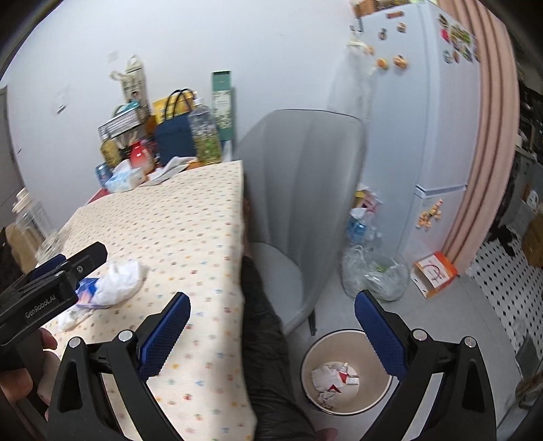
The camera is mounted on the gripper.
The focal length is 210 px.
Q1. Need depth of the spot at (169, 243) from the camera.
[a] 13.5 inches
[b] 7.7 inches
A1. [a]

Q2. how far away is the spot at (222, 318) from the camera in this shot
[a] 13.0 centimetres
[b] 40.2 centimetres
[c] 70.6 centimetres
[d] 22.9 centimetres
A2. [d]

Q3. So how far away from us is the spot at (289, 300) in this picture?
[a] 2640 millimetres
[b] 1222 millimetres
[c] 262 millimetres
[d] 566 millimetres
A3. [d]

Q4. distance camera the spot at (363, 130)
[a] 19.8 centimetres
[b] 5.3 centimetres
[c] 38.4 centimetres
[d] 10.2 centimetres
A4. [c]

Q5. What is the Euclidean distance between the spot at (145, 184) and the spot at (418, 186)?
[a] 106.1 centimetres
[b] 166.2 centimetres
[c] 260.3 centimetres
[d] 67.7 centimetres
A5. [a]

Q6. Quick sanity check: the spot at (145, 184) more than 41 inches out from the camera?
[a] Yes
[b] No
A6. [b]

